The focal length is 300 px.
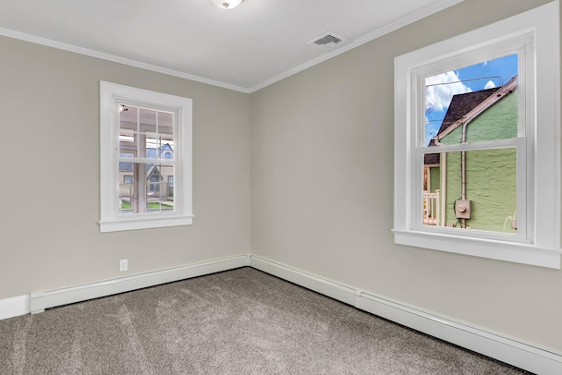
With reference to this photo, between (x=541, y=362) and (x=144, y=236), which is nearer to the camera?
(x=541, y=362)

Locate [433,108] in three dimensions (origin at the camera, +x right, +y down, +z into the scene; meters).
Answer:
(1.26, -0.65, 2.45)

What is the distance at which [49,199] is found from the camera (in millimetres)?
2842

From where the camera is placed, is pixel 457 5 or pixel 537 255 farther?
pixel 457 5

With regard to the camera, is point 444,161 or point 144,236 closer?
point 444,161

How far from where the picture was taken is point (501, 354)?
2.00 m

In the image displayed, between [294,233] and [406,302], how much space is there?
1.48 metres

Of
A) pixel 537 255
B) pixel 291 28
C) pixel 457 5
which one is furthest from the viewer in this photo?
pixel 291 28

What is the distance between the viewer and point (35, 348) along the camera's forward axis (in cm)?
214

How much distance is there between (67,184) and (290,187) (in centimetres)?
236

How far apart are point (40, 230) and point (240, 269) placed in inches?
90.9

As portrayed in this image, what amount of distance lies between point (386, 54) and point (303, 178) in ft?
5.02

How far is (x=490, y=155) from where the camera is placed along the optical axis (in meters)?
2.15

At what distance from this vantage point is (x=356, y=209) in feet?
9.58

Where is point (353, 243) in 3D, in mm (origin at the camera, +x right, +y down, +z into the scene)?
(717, 553, 2945)

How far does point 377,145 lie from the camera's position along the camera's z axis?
107 inches

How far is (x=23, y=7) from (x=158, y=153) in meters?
1.73

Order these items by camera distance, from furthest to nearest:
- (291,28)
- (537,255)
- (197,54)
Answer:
(197,54) > (291,28) > (537,255)

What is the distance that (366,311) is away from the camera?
109 inches

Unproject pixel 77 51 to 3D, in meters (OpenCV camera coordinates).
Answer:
(-2.05, -1.37, 2.95)

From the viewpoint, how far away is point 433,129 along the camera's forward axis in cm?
245

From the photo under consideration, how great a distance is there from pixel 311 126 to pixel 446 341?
2342 millimetres

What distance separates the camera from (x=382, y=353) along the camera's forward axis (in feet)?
6.94
